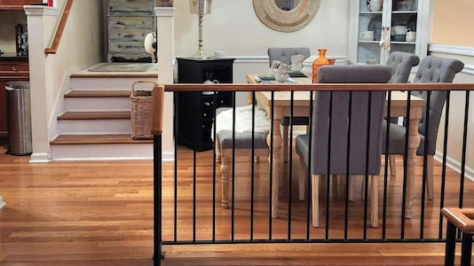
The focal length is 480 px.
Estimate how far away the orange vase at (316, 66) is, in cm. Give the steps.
Endpoints: (326, 50), (312, 83)
Real span ≈ 25.6 cm
Apparent span = √((326 − 312)² + (83 − 50)²) = 36 px
Distance from the camera = focal length × real span / apparent span = 480 × 25.6 / 36 = 341.3 cm
